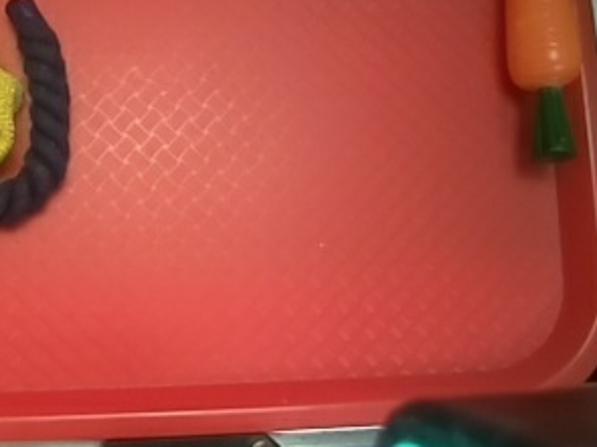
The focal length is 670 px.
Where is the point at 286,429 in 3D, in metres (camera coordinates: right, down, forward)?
(-0.004, 0.086, 0.279)

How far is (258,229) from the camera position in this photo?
0.971 ft

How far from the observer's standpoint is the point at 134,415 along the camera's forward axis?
0.262 meters

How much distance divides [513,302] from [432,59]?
0.115 metres

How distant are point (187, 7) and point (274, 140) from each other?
0.071 m

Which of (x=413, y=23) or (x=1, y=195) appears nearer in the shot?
(x=1, y=195)

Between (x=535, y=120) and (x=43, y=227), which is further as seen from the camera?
(x=535, y=120)

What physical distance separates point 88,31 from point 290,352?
167mm

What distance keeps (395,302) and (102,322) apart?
0.129 m

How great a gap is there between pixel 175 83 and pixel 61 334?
12.0 cm

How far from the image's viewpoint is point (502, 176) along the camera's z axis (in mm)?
329

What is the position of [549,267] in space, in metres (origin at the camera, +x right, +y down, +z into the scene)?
(0.113, 0.020, 0.330)

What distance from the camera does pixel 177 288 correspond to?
0.931 feet

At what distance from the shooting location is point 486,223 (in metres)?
0.324

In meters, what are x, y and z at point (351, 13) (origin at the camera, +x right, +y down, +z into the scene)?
(0.024, -0.095, 0.320)

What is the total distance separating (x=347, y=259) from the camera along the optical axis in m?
0.305

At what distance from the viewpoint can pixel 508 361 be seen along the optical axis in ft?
1.047

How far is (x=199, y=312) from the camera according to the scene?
0.935 feet

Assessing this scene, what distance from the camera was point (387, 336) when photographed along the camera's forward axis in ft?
1.002

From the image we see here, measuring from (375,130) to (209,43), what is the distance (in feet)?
0.274

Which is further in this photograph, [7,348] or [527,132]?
[527,132]
